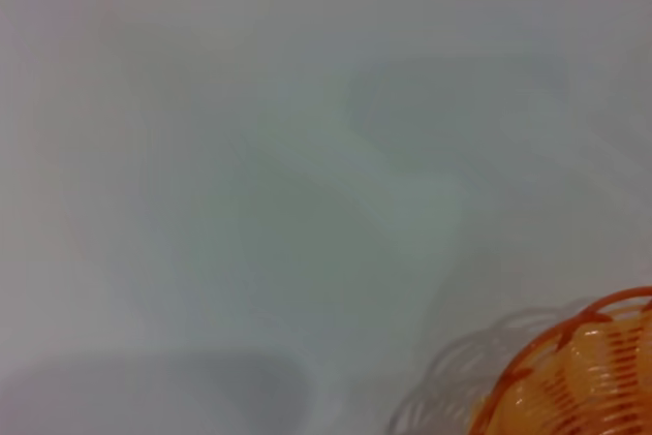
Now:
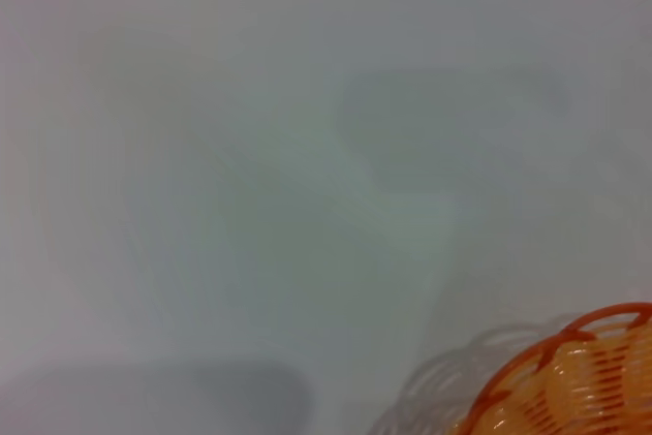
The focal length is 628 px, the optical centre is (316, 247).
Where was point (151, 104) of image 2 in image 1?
[187, 101]
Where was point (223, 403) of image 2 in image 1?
[262, 381]
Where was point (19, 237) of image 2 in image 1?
[69, 227]
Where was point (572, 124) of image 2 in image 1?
[589, 117]
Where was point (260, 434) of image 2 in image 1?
[297, 410]
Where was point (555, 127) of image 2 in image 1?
[572, 120]
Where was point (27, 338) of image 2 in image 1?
[80, 321]
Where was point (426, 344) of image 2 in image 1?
[450, 327]
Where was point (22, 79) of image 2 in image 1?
[66, 78]
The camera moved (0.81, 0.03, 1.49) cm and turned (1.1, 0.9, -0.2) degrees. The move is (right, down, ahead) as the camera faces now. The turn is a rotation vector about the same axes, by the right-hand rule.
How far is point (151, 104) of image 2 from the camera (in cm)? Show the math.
Match in image 1: (187, 101)
Lens distortion: small
Without the rotation = (187, 101) rotated by (-1.1, -0.9, 0.2) degrees = (178, 113)
Shift in x = 178 - 151 = 27 px
Pixels from centre = 178 - 316 = -138 px
Depth = (focal length × move right - pixels from centre × move ahead) / shift = (628 × 0.81 - (-138) × 1.49) / 27 = (508.68 - (-205.62)) / 27 = 714.3 / 27 = 26.5 cm
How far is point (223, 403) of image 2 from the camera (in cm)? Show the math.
Match in image 1: (262, 381)
Lens distortion: small
Without the rotation = (262, 381) rotated by (-1.1, -0.9, 0.2) degrees = (251, 394)
Shift in x = 251 - 223 = 28 px
Pixels from centre = 251 - 316 = -65 px
Depth = (focal length × move right - pixels from centre × move ahead) / shift = (628 × 0.81 - (-65) × 1.49) / 28 = (508.68 - (-96.85)) / 28 = 605.53 / 28 = 21.6 cm
